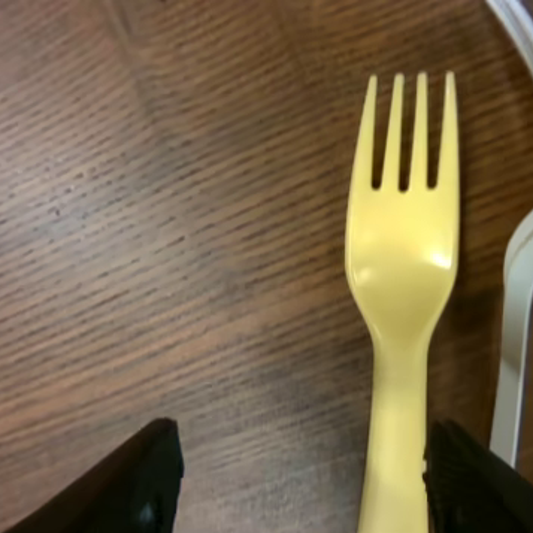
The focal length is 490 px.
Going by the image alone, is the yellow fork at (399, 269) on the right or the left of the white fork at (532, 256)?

Left

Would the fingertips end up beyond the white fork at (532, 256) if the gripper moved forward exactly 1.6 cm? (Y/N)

N

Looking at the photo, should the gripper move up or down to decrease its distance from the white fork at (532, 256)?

Up

